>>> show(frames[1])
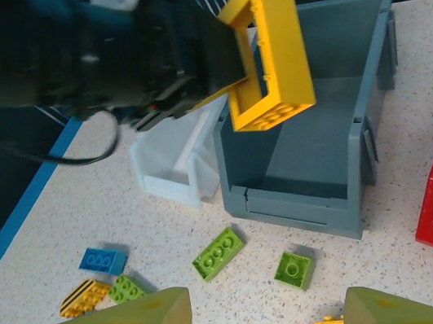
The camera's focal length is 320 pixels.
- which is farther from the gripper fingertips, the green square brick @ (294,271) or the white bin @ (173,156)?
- The white bin.
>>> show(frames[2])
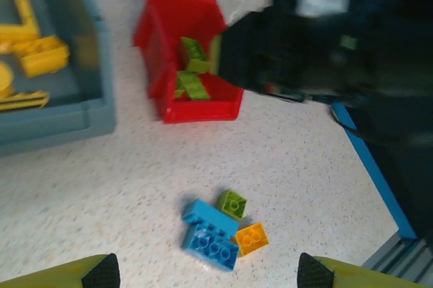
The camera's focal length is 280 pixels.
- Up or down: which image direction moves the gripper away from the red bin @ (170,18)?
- Down.
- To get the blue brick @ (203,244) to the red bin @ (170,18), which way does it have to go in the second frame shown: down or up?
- Up.
